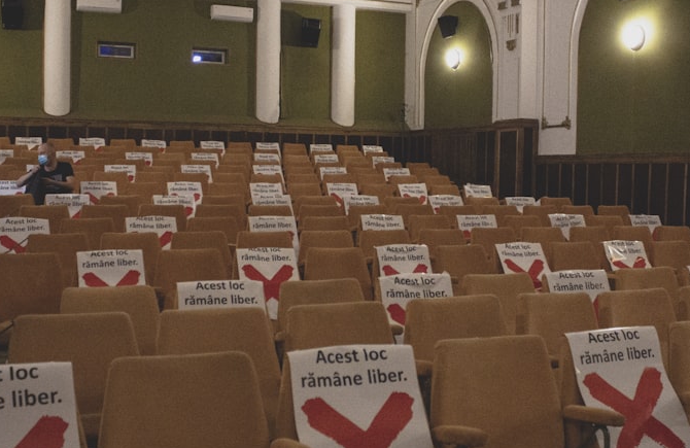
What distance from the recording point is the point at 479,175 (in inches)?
477

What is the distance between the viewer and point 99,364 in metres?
2.98

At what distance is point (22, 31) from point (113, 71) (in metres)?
1.42

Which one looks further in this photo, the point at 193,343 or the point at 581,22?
the point at 581,22

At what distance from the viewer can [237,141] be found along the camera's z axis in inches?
542

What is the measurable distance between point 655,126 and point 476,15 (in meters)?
4.03

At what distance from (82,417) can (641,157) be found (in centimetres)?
782

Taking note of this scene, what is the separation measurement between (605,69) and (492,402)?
8127mm

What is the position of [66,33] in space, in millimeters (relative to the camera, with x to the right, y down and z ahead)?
(-4140, -2833, 12873)

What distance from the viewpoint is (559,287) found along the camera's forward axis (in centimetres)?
435

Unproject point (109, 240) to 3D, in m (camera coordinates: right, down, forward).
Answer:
(-1.42, 0.10, 5.20)

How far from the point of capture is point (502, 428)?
2630mm

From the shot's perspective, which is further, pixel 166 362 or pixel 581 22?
pixel 581 22

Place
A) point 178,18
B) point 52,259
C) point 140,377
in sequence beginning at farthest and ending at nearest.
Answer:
point 178,18 → point 52,259 → point 140,377

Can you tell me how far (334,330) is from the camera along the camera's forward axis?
3189 mm

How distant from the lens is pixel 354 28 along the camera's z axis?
46.9 ft

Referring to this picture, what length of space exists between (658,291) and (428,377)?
132 cm

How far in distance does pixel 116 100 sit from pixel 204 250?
9.32 m

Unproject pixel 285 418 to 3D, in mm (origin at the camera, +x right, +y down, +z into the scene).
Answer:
(-169, 556, 2437)

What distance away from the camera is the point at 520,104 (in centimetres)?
1110

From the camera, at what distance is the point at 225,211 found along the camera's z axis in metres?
7.08

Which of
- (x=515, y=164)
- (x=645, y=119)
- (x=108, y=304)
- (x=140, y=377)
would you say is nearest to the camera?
(x=140, y=377)

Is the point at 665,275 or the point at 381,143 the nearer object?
the point at 665,275
